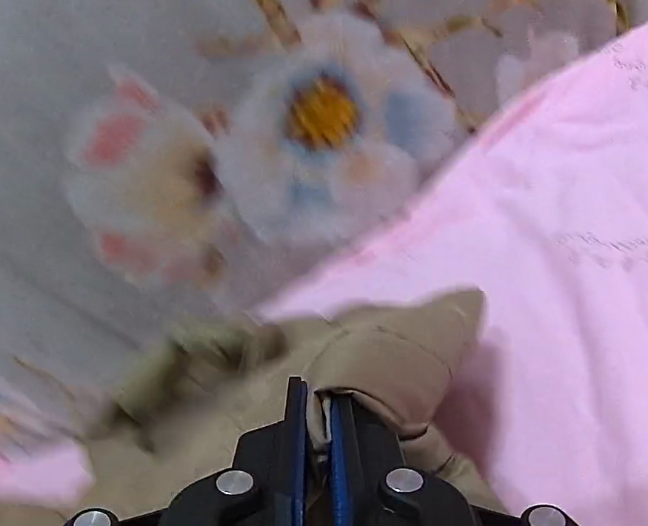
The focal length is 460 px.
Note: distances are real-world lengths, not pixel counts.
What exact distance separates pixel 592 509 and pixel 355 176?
1.118ft

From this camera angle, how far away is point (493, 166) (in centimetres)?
38.7

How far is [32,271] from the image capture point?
418 millimetres

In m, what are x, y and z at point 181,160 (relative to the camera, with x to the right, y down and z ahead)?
(-0.125, -0.091, 0.387)

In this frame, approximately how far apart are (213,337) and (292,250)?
0.144 metres

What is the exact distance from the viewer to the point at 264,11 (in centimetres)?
32.3

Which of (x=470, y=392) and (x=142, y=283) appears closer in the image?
(x=470, y=392)

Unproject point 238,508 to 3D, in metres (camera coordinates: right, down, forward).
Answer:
(-0.015, 0.042, 0.070)

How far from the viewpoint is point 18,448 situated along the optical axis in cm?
59.9

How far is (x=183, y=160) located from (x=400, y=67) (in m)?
0.206

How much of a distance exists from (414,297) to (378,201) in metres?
0.128

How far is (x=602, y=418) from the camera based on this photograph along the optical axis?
0.615 ft

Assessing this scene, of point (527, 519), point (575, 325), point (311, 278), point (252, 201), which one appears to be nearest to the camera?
point (527, 519)

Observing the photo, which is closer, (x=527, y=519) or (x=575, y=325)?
(x=527, y=519)

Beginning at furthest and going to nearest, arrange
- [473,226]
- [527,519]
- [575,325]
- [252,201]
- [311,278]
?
[311,278], [252,201], [473,226], [575,325], [527,519]

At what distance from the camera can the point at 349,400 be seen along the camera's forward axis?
104mm

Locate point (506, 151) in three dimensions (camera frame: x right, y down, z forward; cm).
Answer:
(16.4, -10.1, 38.3)

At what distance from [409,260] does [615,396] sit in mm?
229

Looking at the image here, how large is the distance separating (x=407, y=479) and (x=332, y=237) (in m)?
0.390

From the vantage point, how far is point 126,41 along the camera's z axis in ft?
1.036

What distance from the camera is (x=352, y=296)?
40.7 centimetres

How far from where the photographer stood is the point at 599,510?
15.5 cm

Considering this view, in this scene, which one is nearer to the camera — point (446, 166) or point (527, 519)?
point (527, 519)
